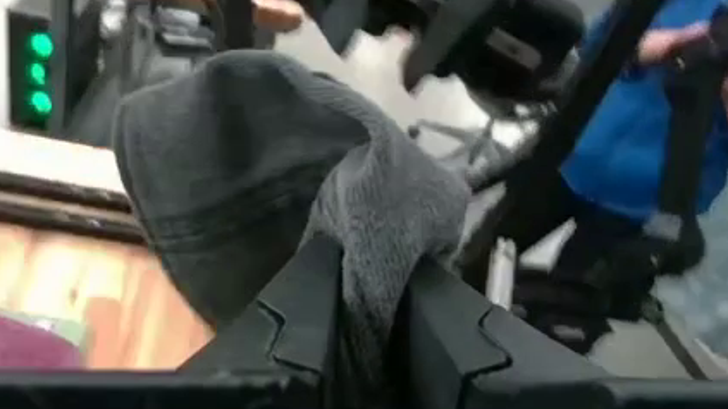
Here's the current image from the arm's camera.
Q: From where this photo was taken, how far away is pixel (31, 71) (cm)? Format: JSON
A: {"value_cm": 180.7}
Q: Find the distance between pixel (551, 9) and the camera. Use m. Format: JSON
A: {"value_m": 0.288}
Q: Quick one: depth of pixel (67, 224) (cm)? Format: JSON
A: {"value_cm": 64.2}
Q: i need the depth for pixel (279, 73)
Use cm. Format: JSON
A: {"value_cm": 12.5}
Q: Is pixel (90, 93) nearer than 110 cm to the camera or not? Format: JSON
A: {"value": false}
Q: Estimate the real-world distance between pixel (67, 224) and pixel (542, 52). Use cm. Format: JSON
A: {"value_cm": 57.6}
